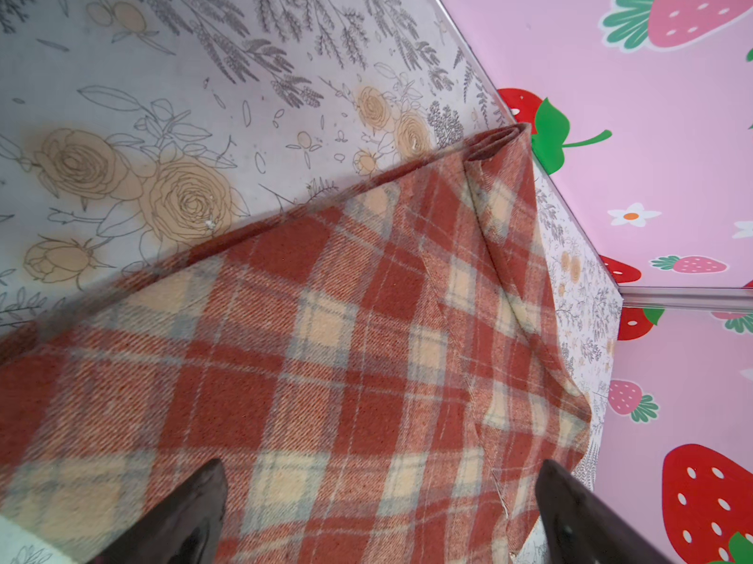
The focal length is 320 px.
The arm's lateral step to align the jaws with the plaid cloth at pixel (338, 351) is 29 mm to the left.
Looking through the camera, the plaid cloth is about 216 mm away.
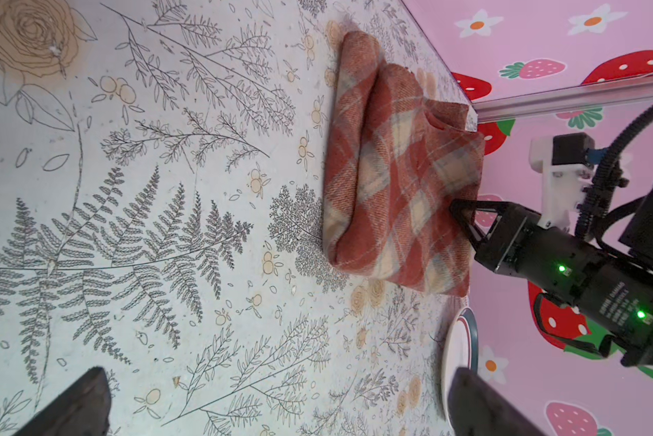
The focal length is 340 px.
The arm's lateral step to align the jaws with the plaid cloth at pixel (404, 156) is 136 mm to the right.
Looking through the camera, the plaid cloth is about 371 mm away.
